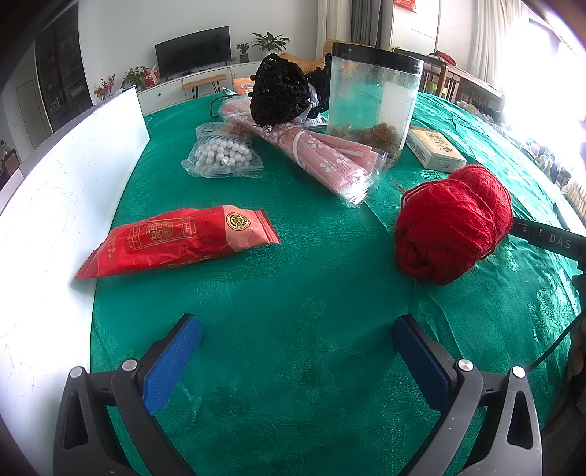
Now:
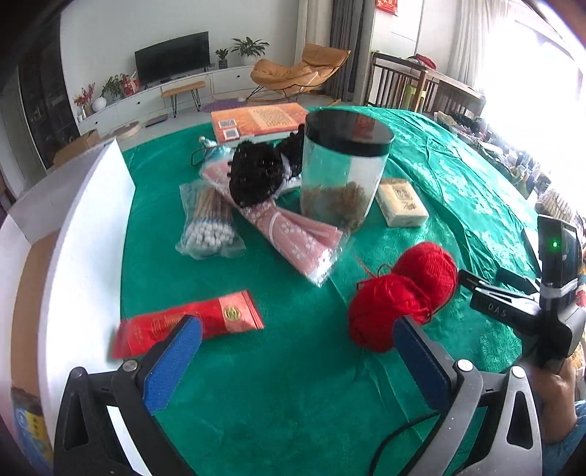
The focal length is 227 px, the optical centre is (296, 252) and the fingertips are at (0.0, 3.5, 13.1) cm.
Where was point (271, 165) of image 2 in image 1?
[297, 84]
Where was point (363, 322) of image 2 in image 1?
[418, 231]
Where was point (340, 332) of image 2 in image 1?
[383, 262]
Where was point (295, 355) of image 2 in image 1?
[322, 287]
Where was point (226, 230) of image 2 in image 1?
[242, 149]
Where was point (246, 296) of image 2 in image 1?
[259, 214]
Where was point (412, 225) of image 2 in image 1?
[449, 169]
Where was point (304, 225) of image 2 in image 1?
[334, 145]
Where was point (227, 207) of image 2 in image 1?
[246, 134]
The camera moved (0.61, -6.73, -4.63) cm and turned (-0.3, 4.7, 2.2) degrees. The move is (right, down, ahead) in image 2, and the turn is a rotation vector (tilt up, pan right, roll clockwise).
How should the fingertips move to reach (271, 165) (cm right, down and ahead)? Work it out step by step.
In image 1: (297, 84)
Lens distortion: too large to triangulate
Depth by eye: about 20.7 cm
Right of the camera: about -2.4 cm
Down from the camera: about -8.4 cm
From the fingertips = (right, down, depth) - fingertips = (-2.4, -8.4, 20.7) - (0.0, 3.5, 13.1) = (-2.4, -11.9, 7.6) cm
Between the fingers? no
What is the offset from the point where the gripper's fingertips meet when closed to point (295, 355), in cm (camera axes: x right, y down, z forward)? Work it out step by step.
In image 1: (322, 287)
Lens distortion: too large to triangulate
Depth by eye: about 17.7 cm
Right of the camera: about -0.1 cm
Down from the camera: about 8.7 cm
From the fingertips = (right, down, depth) - fingertips = (-0.1, 8.7, 17.7) - (0.0, 3.5, 13.1) = (-0.1, 5.2, 4.6) cm
Between the fingers? no
